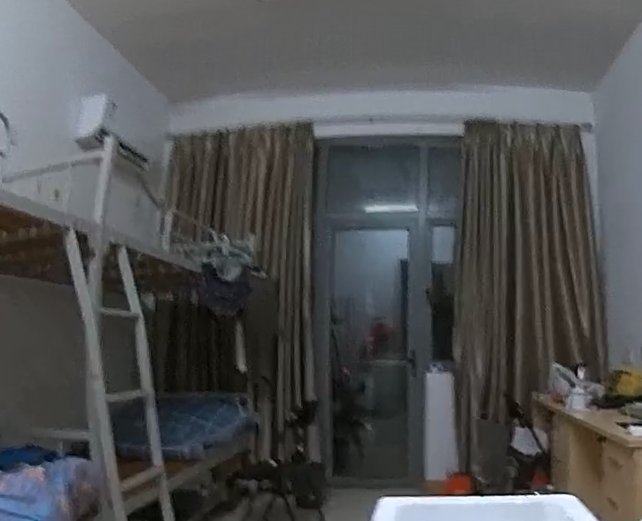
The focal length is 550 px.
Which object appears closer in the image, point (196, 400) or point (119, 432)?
point (119, 432)

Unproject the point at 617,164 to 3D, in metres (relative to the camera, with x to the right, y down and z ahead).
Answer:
(1.927, -0.736, 3.280)

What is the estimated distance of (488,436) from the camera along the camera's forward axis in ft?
9.961

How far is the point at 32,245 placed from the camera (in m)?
2.027

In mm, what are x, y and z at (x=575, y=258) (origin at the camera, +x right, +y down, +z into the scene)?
(1777, -59, 3585)

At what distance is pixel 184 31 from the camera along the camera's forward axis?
11.417 ft

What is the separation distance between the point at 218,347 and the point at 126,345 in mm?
700

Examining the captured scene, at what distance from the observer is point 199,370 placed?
399.2cm

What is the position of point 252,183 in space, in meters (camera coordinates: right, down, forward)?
(-0.538, -0.598, 4.170)

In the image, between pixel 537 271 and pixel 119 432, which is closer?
pixel 119 432

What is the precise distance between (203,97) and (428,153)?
1939mm

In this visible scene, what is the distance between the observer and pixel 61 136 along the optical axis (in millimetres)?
3109

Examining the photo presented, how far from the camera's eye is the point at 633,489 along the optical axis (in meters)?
1.465

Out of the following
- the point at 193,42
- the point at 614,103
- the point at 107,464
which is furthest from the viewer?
the point at 193,42

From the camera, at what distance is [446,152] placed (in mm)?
4121

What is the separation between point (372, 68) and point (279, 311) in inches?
75.51

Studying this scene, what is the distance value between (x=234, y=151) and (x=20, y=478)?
129.09 inches

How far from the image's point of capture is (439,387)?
12.164ft

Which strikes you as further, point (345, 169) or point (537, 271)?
point (345, 169)

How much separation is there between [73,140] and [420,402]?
3040 mm

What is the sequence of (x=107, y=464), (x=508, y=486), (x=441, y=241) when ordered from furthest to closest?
(x=441, y=241)
(x=508, y=486)
(x=107, y=464)

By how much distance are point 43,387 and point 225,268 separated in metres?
1.269

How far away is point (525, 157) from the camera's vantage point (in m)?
3.820
